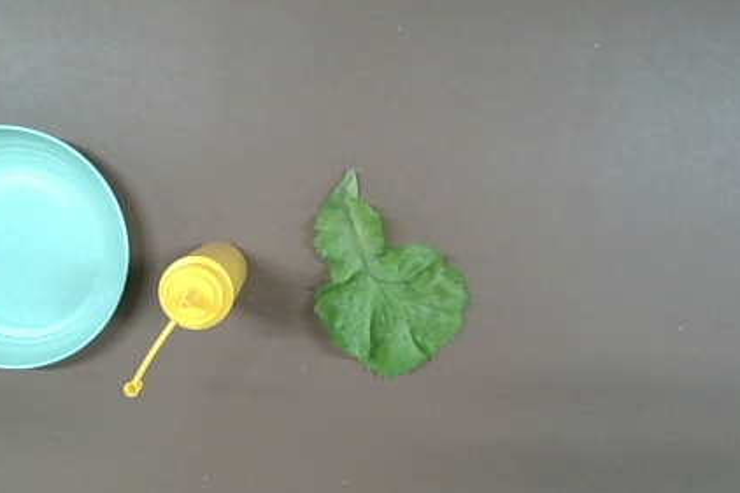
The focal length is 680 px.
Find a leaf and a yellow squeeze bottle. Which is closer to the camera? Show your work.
Leaf: at (390, 307), depth ≈ 56.4 cm
Yellow squeeze bottle: at (199, 286), depth ≈ 42.1 cm
Compare the depths: 42.1 < 56.4
Closer: yellow squeeze bottle
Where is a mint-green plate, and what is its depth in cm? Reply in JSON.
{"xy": [7, 246], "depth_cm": 56.6}
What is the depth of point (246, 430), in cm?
59.2
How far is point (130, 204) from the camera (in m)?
0.56
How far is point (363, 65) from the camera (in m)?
0.55
